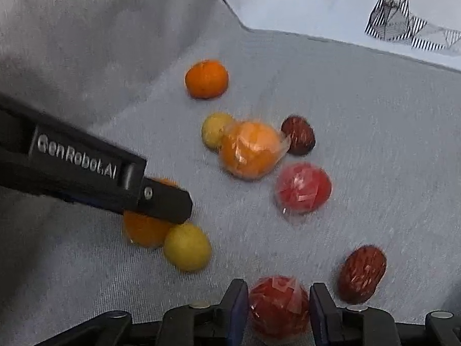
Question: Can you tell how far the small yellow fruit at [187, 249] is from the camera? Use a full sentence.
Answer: The distance from the camera to the small yellow fruit at [187, 249] comes out to 8.0 in.

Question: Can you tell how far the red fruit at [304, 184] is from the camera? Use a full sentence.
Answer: The distance from the camera to the red fruit at [304, 184] comes out to 8.8 in.

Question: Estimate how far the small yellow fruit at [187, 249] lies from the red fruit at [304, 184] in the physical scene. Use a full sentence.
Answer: The distance of the red fruit at [304, 184] from the small yellow fruit at [187, 249] is about 3.0 in.

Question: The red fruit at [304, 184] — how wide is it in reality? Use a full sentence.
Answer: The red fruit at [304, 184] is approximately 1.3 in in width.

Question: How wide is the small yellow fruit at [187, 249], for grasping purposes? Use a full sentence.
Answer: The small yellow fruit at [187, 249] measures 1.1 in across.

